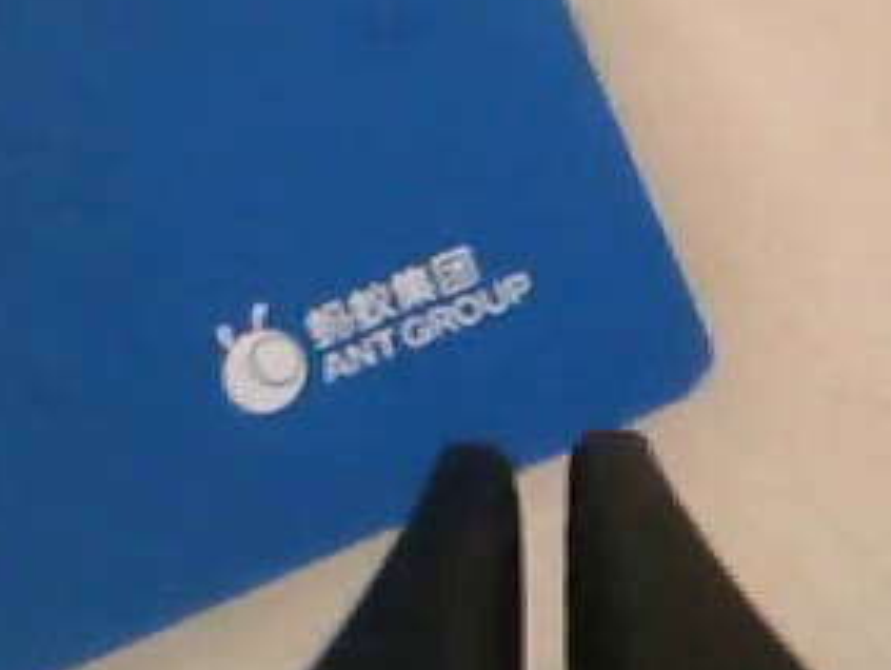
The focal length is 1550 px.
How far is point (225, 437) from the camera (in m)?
0.183
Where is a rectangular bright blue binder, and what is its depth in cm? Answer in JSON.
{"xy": [77, 146], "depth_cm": 18.8}
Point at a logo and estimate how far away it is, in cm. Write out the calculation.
Position in the image: (266, 368)
Endpoints: (221, 386), (297, 341)
Size in the image = √((297 − 221)² + (386 − 341)²) = 88 px
Actual size ≈ 1.0 cm
Distance from the camera = focal length × actual size ÷ size in the image = 1550 × 1.0 ÷ 88 = 17.6 cm
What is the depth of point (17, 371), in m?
0.184
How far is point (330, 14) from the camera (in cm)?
19.0
